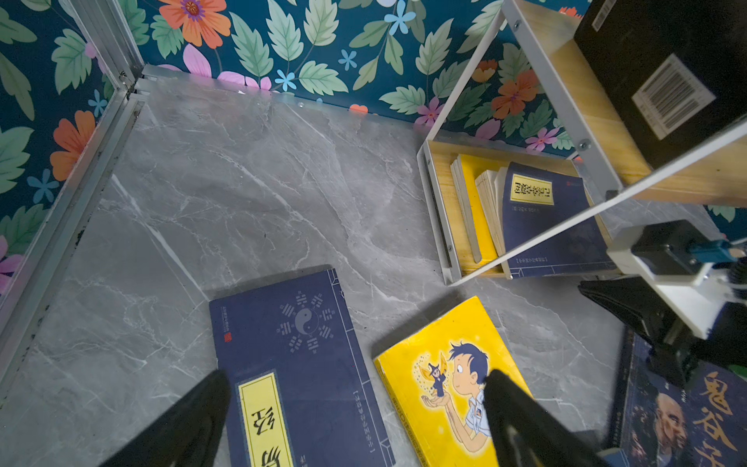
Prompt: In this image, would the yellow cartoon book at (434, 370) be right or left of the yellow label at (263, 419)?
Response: right

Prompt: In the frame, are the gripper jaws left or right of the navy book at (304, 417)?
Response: right

